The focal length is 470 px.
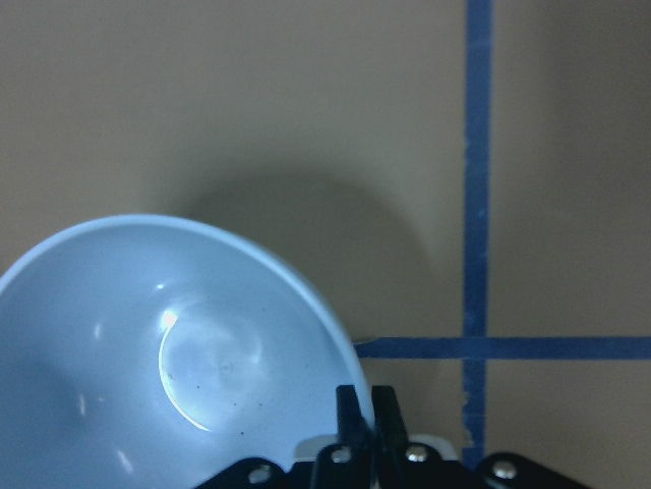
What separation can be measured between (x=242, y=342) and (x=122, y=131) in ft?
0.327

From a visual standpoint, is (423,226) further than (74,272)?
Yes

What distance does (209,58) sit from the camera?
182 millimetres

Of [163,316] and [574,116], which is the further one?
[163,316]

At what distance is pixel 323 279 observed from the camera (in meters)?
0.192

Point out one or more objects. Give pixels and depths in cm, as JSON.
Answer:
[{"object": "blue bowl", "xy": [154, 346], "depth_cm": 19.3}]

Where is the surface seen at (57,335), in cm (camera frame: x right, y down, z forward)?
(-9.6, 3.2, 16.7)

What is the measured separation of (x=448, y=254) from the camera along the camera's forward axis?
181 mm

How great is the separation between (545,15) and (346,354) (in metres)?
0.133

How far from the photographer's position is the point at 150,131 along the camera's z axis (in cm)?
19.2

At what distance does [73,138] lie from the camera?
7.83 inches

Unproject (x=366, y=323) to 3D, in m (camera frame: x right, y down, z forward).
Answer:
(0.016, 0.031, 0.192)

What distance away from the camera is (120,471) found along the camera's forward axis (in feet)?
0.594

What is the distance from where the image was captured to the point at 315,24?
6.80 inches

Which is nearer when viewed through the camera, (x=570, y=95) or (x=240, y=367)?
(x=570, y=95)

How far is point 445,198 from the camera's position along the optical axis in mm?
177

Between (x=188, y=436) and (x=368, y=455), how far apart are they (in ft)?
0.356

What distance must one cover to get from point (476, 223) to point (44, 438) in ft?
0.576
